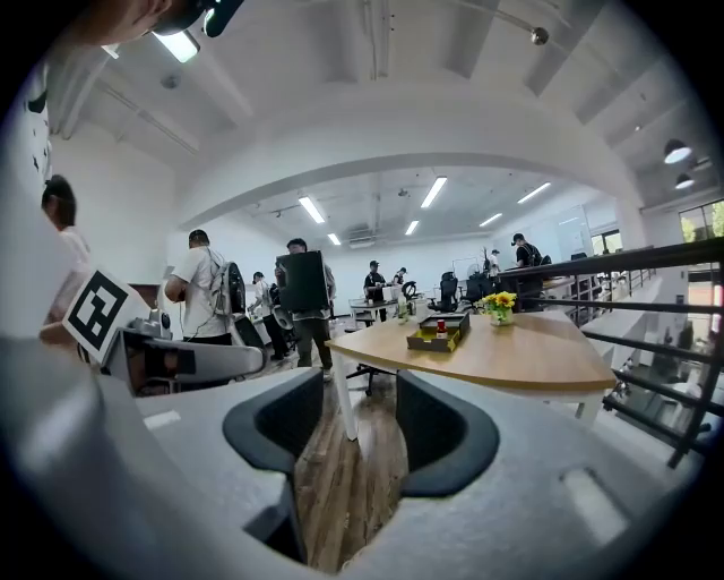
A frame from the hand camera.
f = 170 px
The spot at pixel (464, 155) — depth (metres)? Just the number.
1.24

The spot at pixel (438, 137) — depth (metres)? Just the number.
1.22

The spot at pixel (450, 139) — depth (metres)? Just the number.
1.21

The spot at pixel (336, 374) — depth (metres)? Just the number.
0.96

